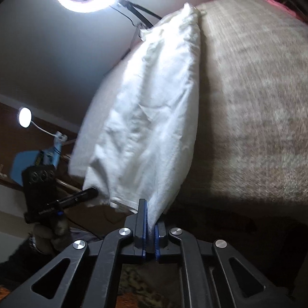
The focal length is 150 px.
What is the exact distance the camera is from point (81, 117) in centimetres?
147.3

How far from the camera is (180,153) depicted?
104mm

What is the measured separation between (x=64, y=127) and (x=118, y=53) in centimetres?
136.6

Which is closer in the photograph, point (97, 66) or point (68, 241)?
point (68, 241)

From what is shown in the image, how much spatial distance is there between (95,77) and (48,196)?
37.05 inches

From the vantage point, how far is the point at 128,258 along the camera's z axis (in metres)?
0.062

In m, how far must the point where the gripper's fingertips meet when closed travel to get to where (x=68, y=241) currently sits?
0.167

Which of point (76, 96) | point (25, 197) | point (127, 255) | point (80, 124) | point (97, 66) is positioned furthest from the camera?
point (80, 124)

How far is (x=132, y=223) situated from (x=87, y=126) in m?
0.524

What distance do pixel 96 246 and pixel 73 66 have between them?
1.041m

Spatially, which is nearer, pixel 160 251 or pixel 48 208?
pixel 160 251

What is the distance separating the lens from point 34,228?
0.146 metres

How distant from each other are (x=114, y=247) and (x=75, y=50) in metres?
0.945

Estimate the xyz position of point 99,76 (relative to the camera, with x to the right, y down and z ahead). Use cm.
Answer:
(-35.5, -53.0, 83.8)

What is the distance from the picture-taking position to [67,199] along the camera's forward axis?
186 mm

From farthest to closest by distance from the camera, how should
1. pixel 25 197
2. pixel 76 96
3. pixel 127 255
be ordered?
pixel 76 96 → pixel 25 197 → pixel 127 255

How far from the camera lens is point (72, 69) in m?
0.757

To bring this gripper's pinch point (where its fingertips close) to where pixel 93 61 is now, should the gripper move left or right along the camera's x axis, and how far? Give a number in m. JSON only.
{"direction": "left", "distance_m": 0.350}

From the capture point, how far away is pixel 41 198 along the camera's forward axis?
0.513ft

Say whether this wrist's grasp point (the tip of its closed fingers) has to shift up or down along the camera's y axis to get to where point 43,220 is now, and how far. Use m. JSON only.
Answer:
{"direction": "down", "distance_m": 0.055}

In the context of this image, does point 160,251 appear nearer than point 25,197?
Yes

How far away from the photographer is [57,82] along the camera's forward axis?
2.911 feet

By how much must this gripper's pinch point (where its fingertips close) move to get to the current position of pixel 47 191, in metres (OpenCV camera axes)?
(-0.148, 0.008, 0.040)

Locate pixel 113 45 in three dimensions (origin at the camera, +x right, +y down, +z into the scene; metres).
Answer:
(-0.199, -0.570, 0.587)

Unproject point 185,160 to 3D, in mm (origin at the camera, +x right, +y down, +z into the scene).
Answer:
(23, 4, 104)

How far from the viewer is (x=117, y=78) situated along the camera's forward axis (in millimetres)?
469

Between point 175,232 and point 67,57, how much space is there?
1023 millimetres
